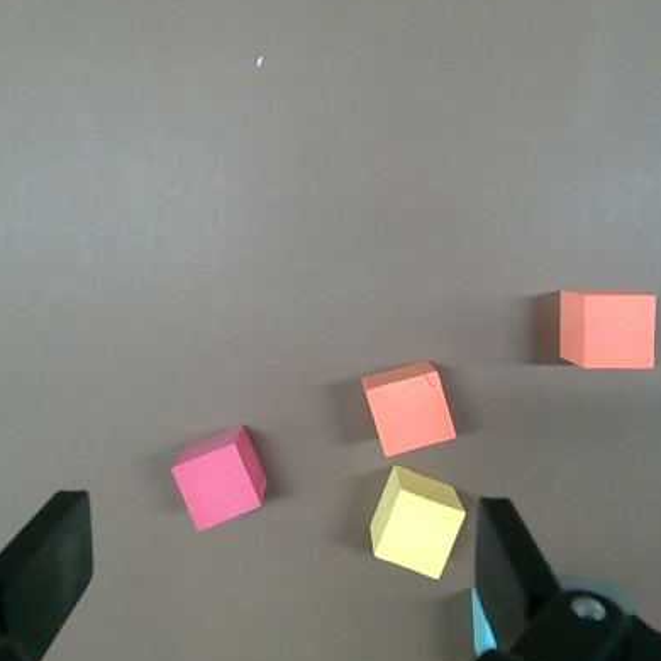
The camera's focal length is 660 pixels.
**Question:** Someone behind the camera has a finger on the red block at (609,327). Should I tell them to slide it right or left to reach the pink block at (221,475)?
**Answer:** left

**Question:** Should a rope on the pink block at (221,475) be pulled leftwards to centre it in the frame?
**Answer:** no

